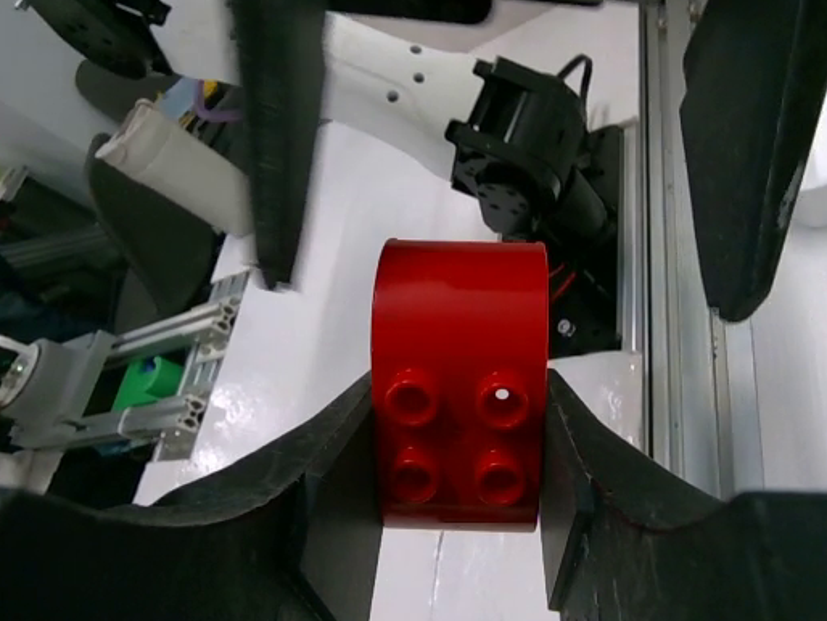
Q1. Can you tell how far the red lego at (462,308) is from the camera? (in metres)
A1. 0.114

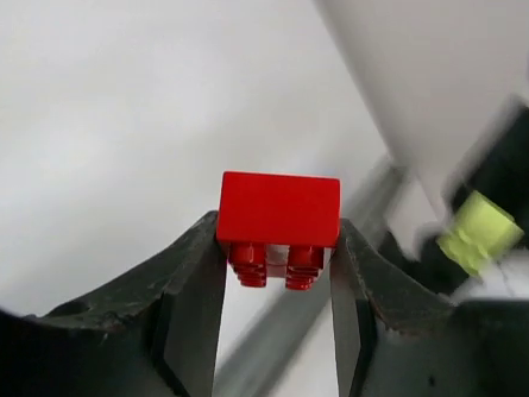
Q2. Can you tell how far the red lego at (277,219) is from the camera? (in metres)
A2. 0.124

